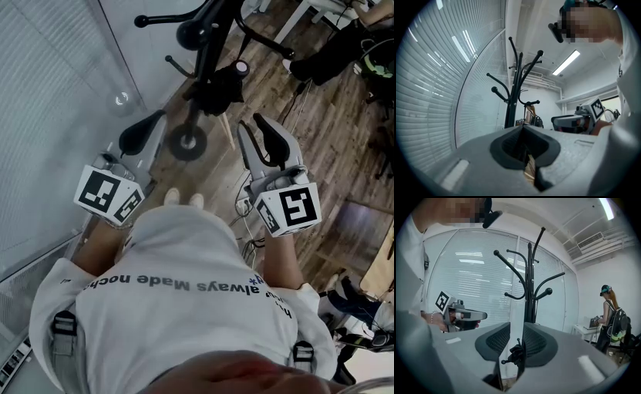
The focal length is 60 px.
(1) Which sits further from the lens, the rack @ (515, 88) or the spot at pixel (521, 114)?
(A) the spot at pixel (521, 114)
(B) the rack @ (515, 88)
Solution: (A) the spot at pixel (521, 114)
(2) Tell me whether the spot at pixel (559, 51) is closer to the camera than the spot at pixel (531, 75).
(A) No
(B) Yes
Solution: (B) Yes
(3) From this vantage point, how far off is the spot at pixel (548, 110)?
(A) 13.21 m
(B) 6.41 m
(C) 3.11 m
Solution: (C) 3.11 m
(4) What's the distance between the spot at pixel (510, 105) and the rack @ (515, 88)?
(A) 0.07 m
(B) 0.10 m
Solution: (B) 0.10 m
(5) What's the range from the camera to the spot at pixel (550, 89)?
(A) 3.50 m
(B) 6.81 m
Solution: (A) 3.50 m
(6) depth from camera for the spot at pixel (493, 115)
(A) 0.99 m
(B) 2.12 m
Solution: (A) 0.99 m
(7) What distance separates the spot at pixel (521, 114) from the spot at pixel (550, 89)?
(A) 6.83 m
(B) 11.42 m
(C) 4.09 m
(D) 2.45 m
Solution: (D) 2.45 m
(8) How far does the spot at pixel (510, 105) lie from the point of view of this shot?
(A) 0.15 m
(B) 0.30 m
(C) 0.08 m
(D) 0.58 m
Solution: (B) 0.30 m
